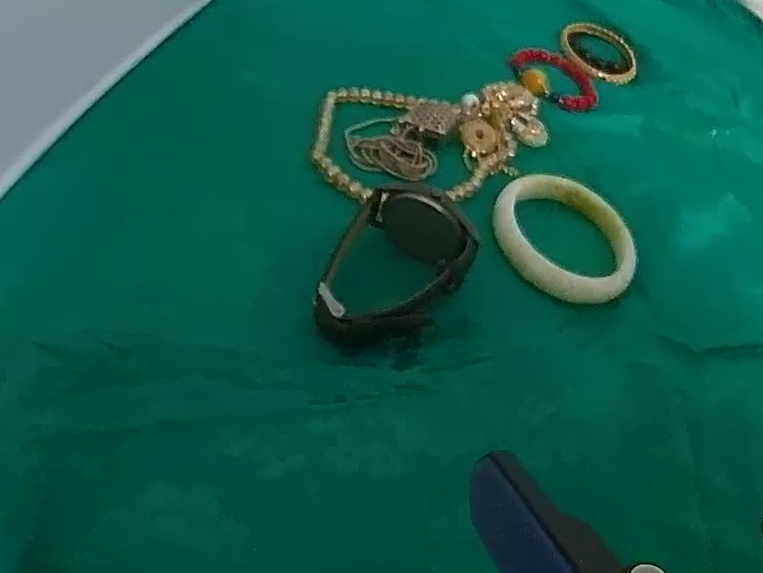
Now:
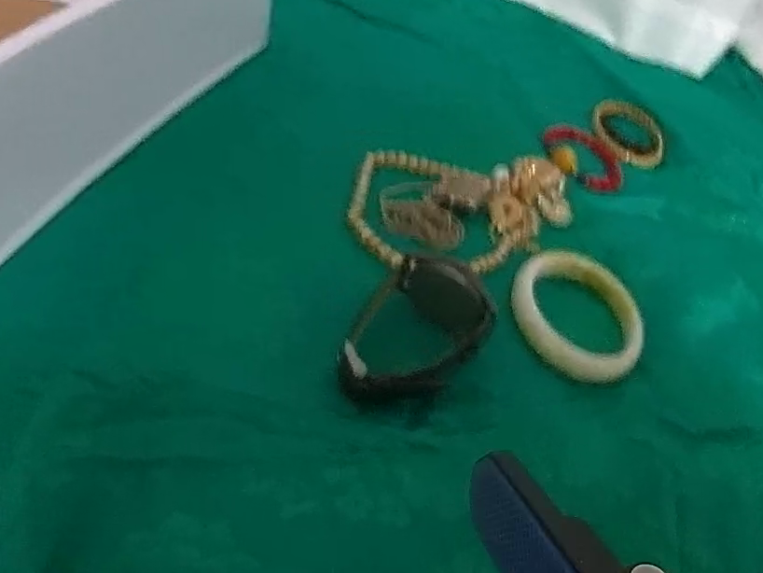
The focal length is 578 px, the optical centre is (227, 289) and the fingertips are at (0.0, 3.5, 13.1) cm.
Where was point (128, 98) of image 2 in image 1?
[74, 59]
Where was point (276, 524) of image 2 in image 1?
[263, 485]
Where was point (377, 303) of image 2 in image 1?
[350, 241]
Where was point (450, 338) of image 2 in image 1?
[431, 270]
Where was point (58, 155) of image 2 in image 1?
[6, 123]
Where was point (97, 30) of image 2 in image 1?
out of view
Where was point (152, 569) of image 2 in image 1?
[134, 547]
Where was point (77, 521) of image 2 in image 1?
[52, 503]
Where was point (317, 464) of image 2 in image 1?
[300, 416]
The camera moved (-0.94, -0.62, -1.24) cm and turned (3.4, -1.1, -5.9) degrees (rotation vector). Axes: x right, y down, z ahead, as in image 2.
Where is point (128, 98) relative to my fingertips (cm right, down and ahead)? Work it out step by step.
In image 1: (74, 59)
Lens distortion: too large to triangulate
Depth by eye ≈ 30.2 cm
Right of the camera ≈ -5.4 cm
Down from the camera ≈ -10.5 cm
Offset = (right, down, depth) - fingertips = (-5.4, -10.5, 30.2) - (0.0, 3.5, 13.1) = (-5.4, -14.0, 17.1) cm
Between the fingers? no
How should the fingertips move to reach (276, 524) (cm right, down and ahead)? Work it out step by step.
In image 1: (263, 485)
Lens distortion: too large to triangulate
Depth by eye ≈ 18.7 cm
Right of the camera ≈ 1.7 cm
Down from the camera ≈ 8.1 cm
Offset = (right, down, depth) - fingertips = (1.7, 8.1, 18.7) - (0.0, 3.5, 13.1) = (1.7, 4.6, 5.6) cm
Between the fingers? no
